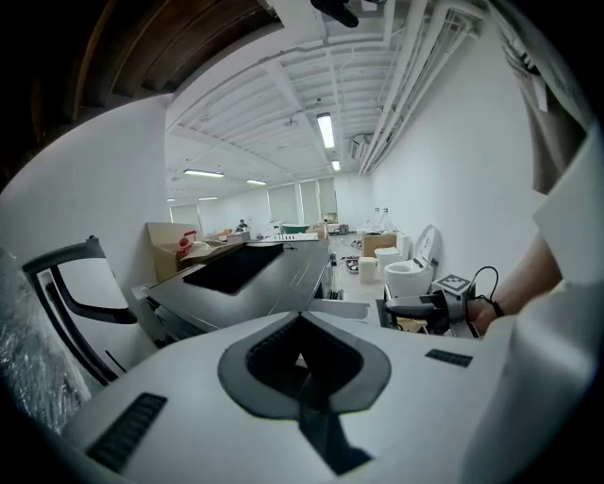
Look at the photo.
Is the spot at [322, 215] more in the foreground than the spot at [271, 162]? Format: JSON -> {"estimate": false}
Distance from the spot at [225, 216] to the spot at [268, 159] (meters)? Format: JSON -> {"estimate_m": 3.15}
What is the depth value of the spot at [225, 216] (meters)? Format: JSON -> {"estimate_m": 5.54}
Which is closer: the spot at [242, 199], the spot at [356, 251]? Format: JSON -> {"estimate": "spot at [356, 251]"}
